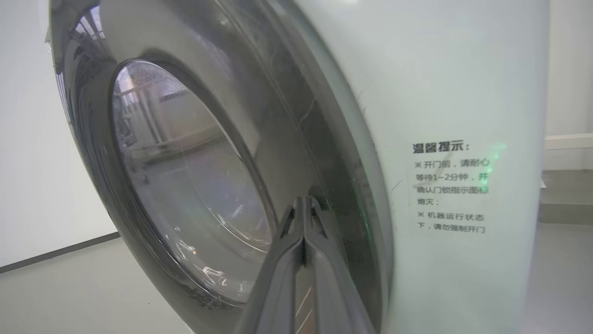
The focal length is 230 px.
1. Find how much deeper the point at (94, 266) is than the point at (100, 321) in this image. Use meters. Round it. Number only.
0.33
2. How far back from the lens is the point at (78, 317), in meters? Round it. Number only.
0.81
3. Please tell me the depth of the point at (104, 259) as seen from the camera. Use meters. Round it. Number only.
1.15
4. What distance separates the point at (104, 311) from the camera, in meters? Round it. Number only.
0.80
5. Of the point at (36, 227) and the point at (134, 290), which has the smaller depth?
point at (134, 290)
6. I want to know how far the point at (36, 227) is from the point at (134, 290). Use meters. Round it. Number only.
0.71
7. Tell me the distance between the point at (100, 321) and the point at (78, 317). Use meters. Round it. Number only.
0.14
